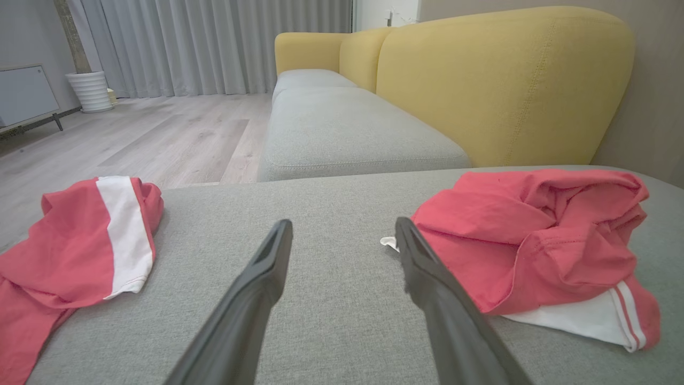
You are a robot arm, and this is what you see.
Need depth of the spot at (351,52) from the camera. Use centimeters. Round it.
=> About 207 centimeters.
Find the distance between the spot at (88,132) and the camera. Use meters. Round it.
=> About 1.93 meters.
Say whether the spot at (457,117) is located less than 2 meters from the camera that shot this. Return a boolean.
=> True
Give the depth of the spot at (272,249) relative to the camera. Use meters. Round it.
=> About 0.09 meters.
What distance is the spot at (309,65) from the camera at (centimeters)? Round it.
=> About 258 centimeters.
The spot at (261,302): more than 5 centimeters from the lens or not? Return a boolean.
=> True
